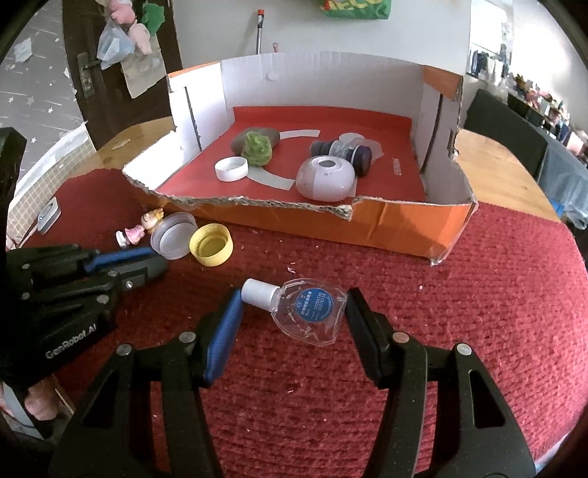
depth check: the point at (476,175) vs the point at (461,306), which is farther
point at (476,175)

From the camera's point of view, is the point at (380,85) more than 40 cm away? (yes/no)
no

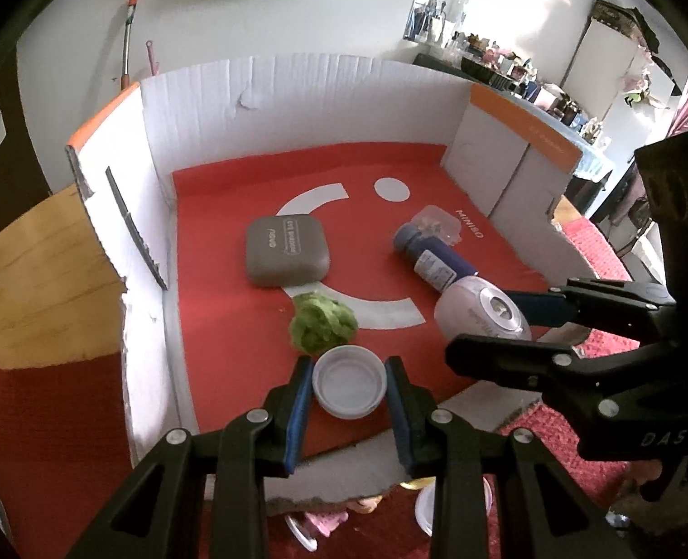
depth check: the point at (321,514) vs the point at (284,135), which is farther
point at (284,135)

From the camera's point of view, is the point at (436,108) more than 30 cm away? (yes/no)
no

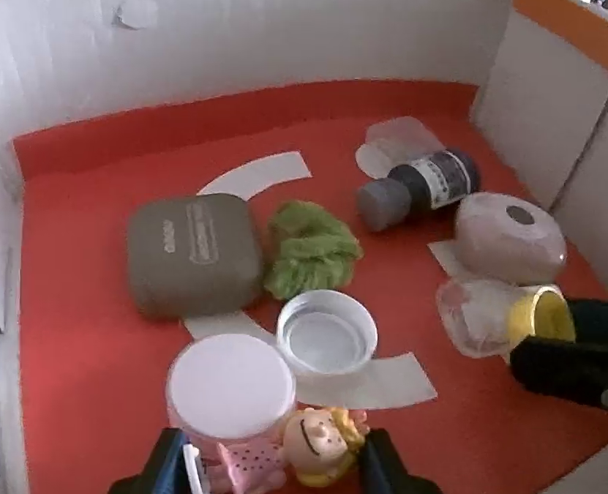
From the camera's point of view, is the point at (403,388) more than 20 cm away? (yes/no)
no

